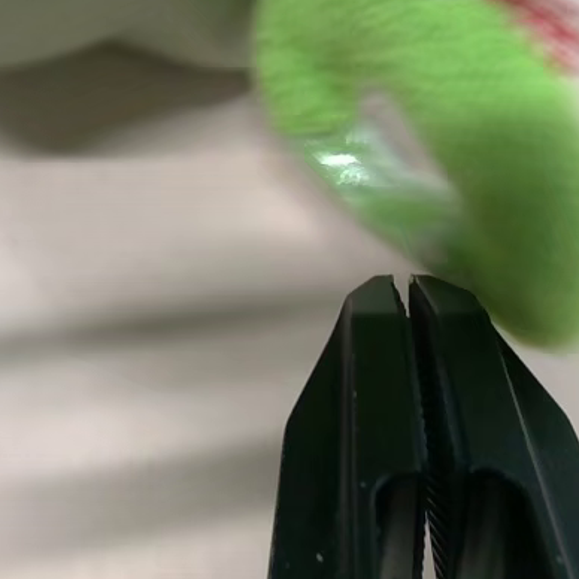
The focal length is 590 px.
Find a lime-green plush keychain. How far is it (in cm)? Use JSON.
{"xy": [517, 223], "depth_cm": 7.9}
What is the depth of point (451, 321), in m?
0.075
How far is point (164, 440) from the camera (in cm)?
12.3
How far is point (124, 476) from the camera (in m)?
0.119
